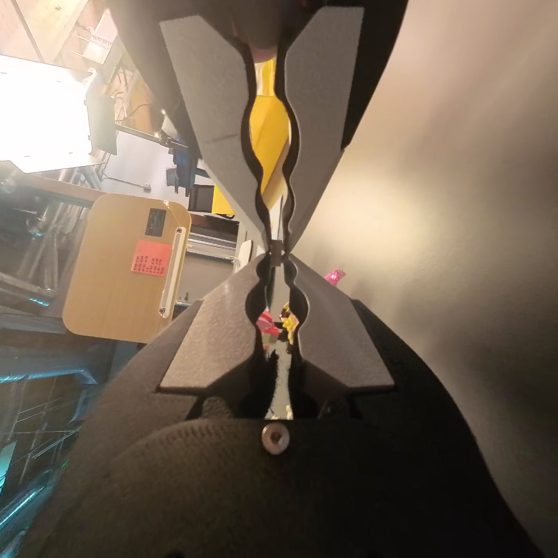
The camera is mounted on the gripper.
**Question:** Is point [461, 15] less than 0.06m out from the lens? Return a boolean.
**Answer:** False

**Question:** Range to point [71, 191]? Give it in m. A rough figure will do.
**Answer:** ~2.62m.

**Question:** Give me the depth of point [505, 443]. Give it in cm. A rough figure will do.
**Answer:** ~8cm.

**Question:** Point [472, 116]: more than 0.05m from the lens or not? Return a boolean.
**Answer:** True

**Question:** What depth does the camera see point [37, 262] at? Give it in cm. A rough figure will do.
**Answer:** ~287cm.

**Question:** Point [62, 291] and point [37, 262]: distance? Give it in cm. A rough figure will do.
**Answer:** ~47cm.

